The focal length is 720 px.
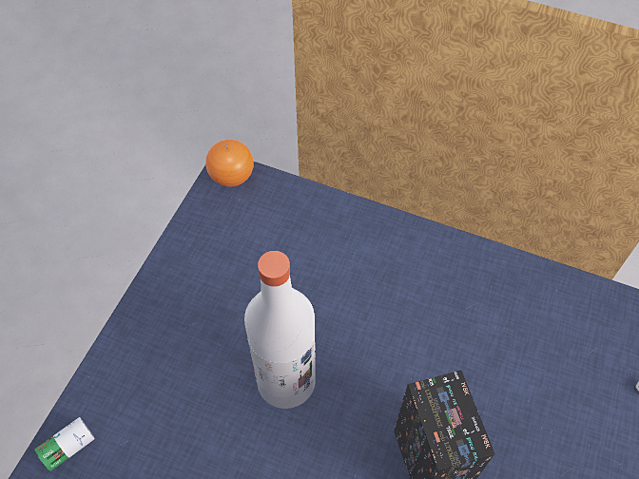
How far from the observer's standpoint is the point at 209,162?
3.497 feet

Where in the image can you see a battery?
(64, 444)

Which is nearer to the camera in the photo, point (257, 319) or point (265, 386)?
point (257, 319)

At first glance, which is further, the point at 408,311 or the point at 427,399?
the point at 408,311

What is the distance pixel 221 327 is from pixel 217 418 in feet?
0.416

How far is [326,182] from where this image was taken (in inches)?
66.70

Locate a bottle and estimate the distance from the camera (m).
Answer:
(280,335), 0.751 m

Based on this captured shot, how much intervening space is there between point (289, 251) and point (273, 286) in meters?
0.354

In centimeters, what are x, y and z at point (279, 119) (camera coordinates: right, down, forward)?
(-13.2, -39.4, 236.1)

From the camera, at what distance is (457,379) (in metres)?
0.768

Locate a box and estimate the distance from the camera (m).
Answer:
(442,430), 0.739 m

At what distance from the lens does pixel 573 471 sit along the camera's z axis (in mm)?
876

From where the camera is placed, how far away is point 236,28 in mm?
2589

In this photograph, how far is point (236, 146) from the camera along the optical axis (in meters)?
1.066

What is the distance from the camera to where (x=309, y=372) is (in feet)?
2.818

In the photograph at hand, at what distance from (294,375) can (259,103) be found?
5.547 feet

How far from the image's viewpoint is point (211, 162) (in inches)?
41.83

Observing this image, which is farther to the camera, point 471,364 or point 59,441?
point 471,364

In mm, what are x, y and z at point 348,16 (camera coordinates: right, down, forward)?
(51, -391, 1261)

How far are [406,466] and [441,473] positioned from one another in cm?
14.3
